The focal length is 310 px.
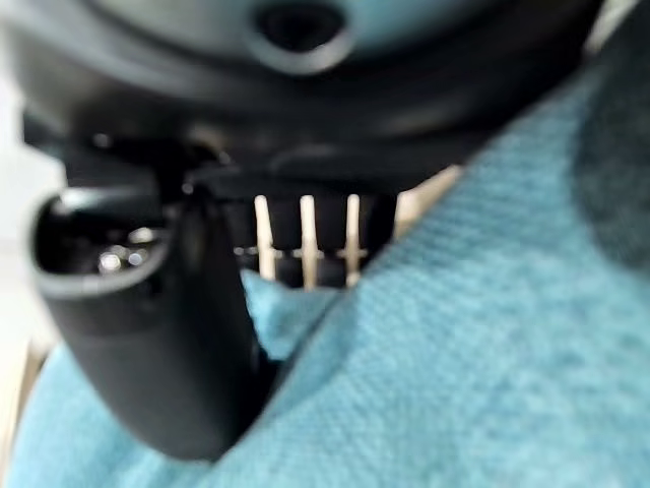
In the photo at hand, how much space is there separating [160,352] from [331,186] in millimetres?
51

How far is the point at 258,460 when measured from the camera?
0.07 meters

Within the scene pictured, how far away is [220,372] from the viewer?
77mm

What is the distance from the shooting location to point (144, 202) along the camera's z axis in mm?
61

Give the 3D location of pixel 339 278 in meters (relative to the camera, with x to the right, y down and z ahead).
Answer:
(0.007, 0.011, 0.144)

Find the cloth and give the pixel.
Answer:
[427, 387]

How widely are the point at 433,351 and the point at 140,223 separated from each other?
65 millimetres

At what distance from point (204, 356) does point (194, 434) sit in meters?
0.03

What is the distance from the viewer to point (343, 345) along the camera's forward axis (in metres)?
0.07

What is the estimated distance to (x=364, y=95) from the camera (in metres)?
0.05

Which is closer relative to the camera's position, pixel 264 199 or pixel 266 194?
pixel 266 194

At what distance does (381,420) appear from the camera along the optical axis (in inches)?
2.48

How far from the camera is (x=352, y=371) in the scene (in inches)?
2.80

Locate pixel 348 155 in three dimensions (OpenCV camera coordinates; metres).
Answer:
(0.005, -0.020, 0.060)

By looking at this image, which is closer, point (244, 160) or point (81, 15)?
point (81, 15)

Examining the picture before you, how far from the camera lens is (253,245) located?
0.13 metres

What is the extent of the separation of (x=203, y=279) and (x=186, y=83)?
0.04 meters

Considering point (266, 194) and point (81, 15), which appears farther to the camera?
point (266, 194)
